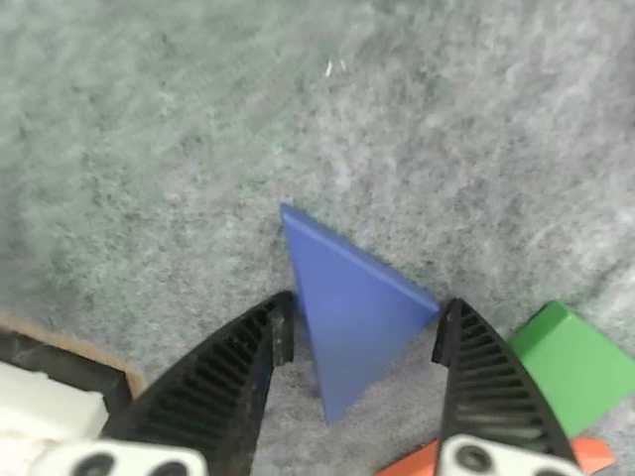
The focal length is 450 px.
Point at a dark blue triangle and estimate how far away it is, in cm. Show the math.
Pixel: (347, 302)
Edges: (304, 314), (420, 288)
Size in pixels = sqrt((420 - 304)^2 + (314 - 288)^2) = 119 px
Actual size: about 3.0 cm
Distance from the camera = focal length * actual size / size in pixels = 450 * 3.0 / 119 = 11.3 cm
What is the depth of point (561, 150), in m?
0.103
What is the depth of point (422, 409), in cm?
13.5
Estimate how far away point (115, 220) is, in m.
0.106
